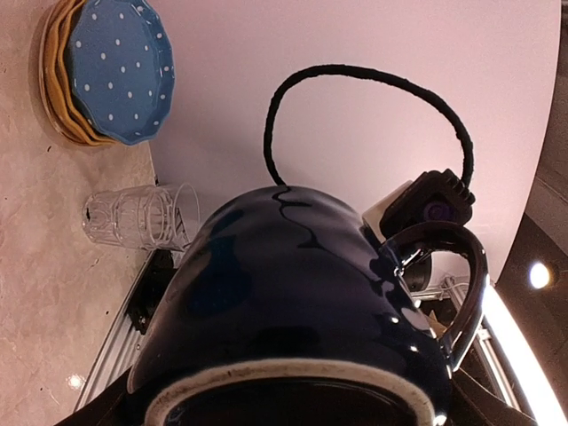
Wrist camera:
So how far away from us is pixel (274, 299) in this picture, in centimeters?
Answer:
6.5
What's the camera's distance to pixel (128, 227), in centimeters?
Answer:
34.1
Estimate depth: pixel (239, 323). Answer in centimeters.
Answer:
6.1
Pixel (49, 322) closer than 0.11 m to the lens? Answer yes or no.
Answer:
No
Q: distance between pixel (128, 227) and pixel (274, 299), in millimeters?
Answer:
332
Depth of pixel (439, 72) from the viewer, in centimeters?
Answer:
53.6
